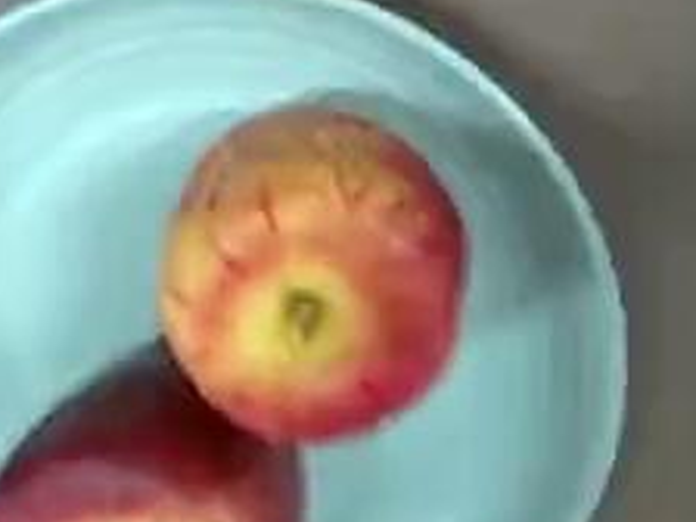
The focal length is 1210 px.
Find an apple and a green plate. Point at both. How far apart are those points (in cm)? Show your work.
Apple: at (318, 234), depth ≈ 24.4 cm
Green plate: at (7, 203), depth ≈ 30.9 cm
Gap in the image plane ≈ 7.8 cm
Depth gap = 30.9 − 24.4 = 6.5 cm
Distance = √(gap in the image plane² + depth gap²) = √(7.8² + 6.5²) = 10.2 cm
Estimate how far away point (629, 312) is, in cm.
31.1
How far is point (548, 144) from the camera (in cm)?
27.5
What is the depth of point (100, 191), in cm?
30.8
